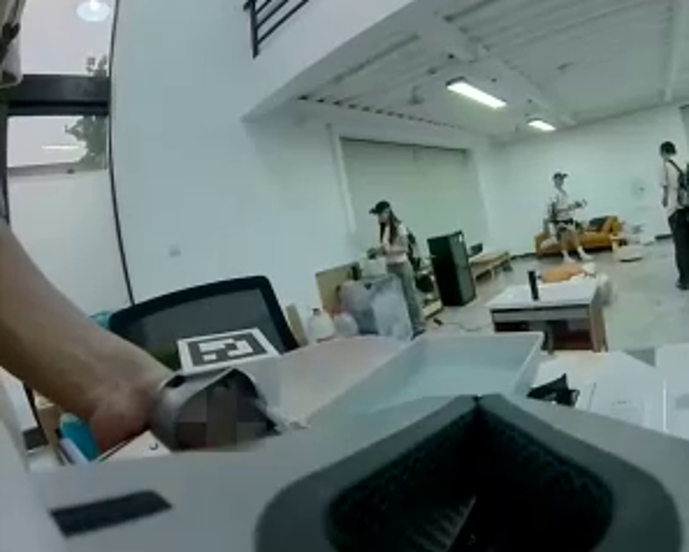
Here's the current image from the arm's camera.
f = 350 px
Distance of the spot at (293, 379) from the lens? [m] No need to be exact.
=> 0.6 m
How much distance separates the camera from the spot at (411, 195)? [m] No need to be exact.
=> 4.9 m
How far off is the spot at (177, 409) from whoever took this picture? [m] No need to be exact.
=> 0.2 m
Could you check which is nearer to the camera, the spot at (504, 270) or the spot at (379, 10)?
=> the spot at (379, 10)
I'd like the distance from the camera to the spot at (608, 114). [m] No need to be exact.
=> 4.1 m
Let me check the distance from the spot at (504, 270) to the spot at (293, 379). [m] No need to be exact.
=> 5.6 m
What's the camera's distance to the spot at (432, 179)? [m] No need to be exact.
=> 5.2 m
